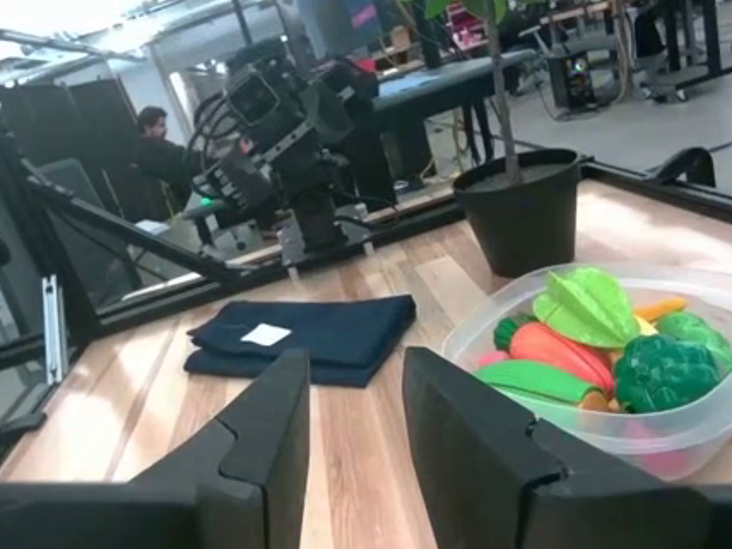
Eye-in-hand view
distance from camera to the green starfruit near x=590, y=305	353 mm.
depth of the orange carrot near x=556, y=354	360 mm.
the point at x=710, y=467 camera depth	304 mm.
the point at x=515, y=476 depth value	63 mm.
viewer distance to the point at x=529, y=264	554 mm.
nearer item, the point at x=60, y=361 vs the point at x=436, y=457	The point at x=436, y=457.
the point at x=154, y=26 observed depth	4281 mm.
